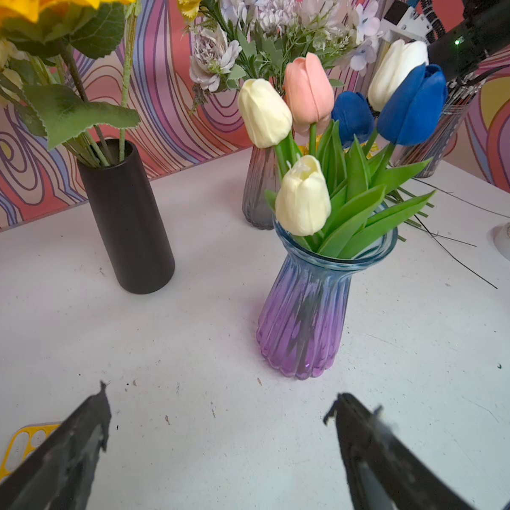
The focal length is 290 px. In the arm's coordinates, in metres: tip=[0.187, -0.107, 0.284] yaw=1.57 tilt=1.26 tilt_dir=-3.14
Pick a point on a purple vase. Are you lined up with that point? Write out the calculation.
Purple vase: at (299, 330)
Where the gripper would land, going straight down: (222, 508)
Gap right in the image ≈ 0.085 m
Gap up in the image ≈ 0.126 m
Image right, in the arm's axes = (cos(yaw), sin(yaw)) = (cos(1.57), sin(1.57)) = (0.001, 1.000)
Image up, in the arm's axes = (-sin(yaw), cos(yaw)) = (-1.000, 0.001)
Move = gap right * image right + gap up * image up = 0.085 * (0.001, 1.000) + 0.126 * (-1.000, 0.001) = (-0.126, 0.085) m
Goal = tip + move = (0.187, -0.107) + (-0.126, 0.085) = (0.061, -0.022) m
Distance to move = sqrt((-0.126)^2 + 0.085^2) = 0.152 m
Lined up (within 0.02 m)? 0.152 >= 0.02, so no
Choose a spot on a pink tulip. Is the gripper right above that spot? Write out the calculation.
Pink tulip: at (308, 89)
Where the gripper would land, going straight down: (222, 508)
Gap right in the image ≈ 0.066 m
Gap up in the image ≈ 0.189 m
Image right, in the arm's axes = (cos(yaw), sin(yaw)) = (cos(1.57), sin(1.57)) = (0.001, 1.000)
Image up, in the arm's axes = (-sin(yaw), cos(yaw)) = (-1.000, 0.001)
Move = gap right * image right + gap up * image up = 0.066 * (0.001, 1.000) + 0.189 * (-1.000, 0.001) = (-0.189, 0.066) m
Goal = tip + move = (0.187, -0.107) + (-0.189, 0.066) = (-0.002, -0.041) m
Distance to move = sqrt((-0.189)^2 + 0.066^2) = 0.200 m
Lined up (within 0.02 m)? 0.200 >= 0.02, so no
